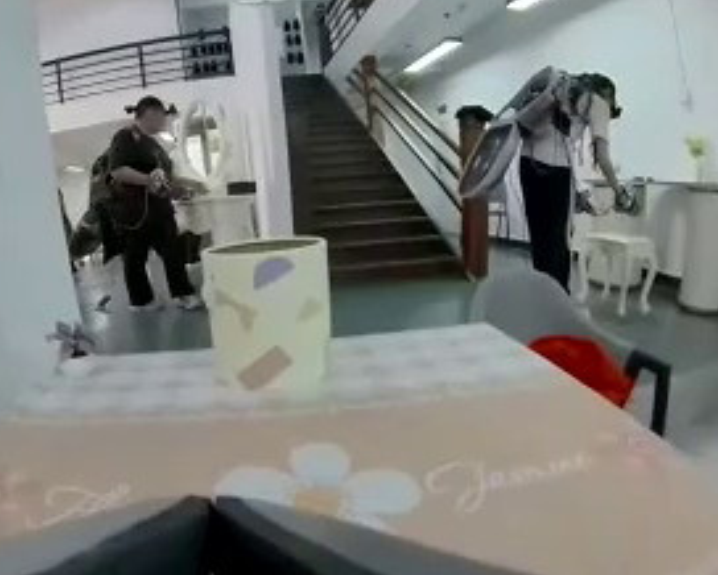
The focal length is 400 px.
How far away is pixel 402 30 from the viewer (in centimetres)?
389.4

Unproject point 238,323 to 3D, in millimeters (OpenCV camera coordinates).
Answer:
(-149, 46, 488)

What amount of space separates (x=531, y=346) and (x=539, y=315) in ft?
0.952

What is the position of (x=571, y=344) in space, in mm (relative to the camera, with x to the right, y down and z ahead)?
(423, 106, 799)

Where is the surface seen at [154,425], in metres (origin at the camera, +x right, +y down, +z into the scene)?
(-0.232, 0.167, 0.408)

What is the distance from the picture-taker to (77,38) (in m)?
4.417

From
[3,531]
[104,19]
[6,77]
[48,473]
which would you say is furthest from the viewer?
[104,19]

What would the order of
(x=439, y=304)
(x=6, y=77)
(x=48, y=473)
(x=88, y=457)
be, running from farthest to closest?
1. (x=439, y=304)
2. (x=6, y=77)
3. (x=88, y=457)
4. (x=48, y=473)

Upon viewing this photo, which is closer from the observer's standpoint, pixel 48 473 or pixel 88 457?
pixel 48 473

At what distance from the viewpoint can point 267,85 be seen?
2.515 m

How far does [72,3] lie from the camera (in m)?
4.179

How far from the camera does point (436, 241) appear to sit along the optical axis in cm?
359.2

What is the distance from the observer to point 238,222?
2.842m

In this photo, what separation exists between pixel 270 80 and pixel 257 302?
252.0cm

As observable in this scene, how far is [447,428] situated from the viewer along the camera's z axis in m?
0.437

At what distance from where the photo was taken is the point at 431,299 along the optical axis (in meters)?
2.819

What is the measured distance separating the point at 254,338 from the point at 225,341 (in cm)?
4.9

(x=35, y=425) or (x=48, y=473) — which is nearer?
(x=48, y=473)

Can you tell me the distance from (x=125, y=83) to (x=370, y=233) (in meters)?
4.531

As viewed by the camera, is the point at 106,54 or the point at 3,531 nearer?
the point at 3,531

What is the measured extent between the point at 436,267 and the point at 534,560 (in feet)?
10.384

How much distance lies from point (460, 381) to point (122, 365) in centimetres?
52.2

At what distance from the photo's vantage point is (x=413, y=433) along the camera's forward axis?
1.403 ft
